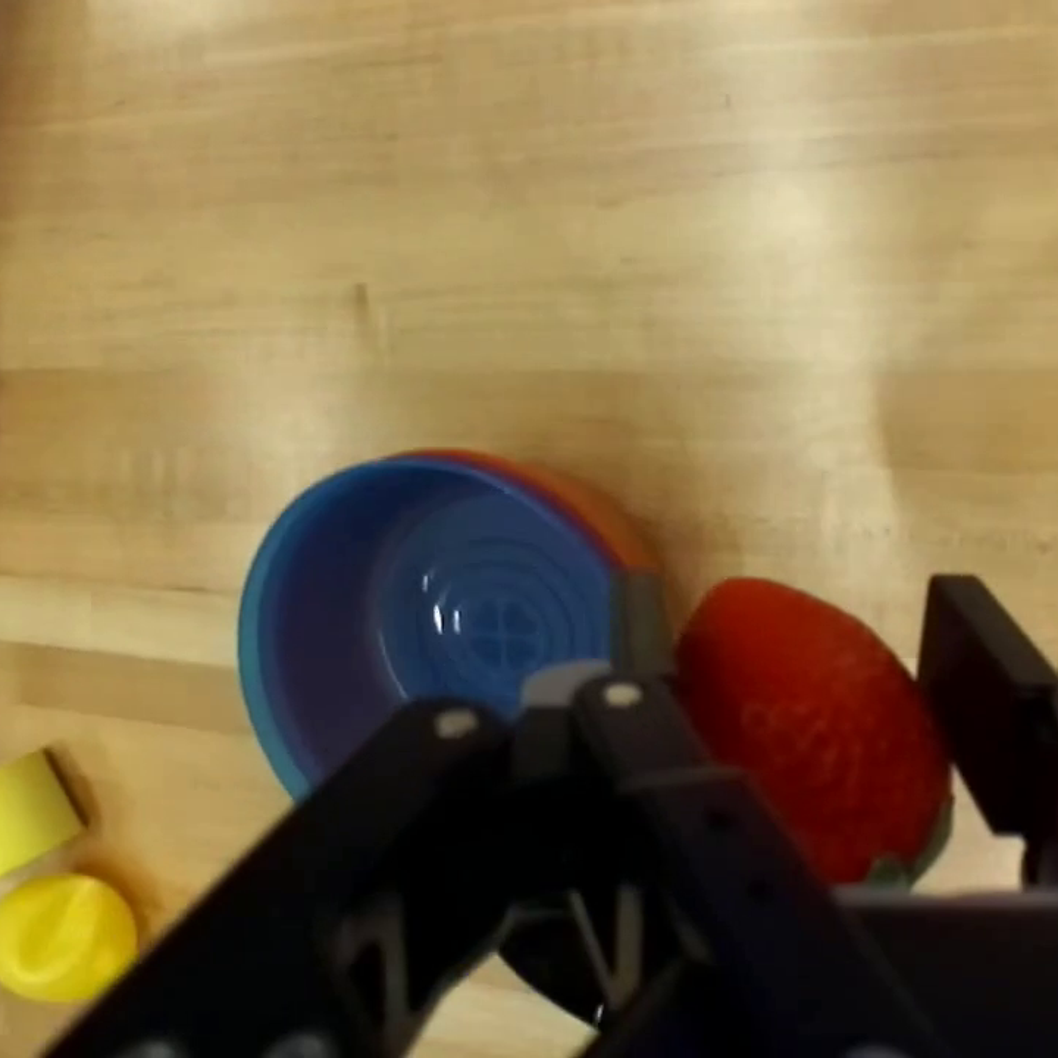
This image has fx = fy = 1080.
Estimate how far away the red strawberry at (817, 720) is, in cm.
16.0
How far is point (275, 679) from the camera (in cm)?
29.9
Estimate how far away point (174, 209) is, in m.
0.344
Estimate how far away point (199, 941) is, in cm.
8.5
